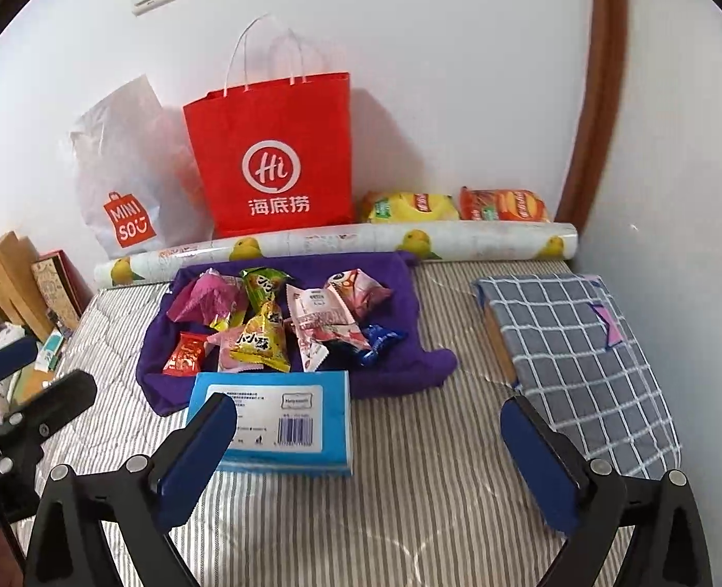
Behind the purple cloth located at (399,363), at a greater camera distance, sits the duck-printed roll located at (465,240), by 0.130 m.
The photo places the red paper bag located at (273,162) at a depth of 0.409 m.
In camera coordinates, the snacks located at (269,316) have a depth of 0.353 m.
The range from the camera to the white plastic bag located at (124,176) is 0.354 m.
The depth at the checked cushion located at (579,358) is 0.323 m.
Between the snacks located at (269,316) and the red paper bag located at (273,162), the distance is 0.217 m.
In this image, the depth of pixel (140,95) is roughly 0.310 m.
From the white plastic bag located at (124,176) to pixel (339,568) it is 0.551 m.
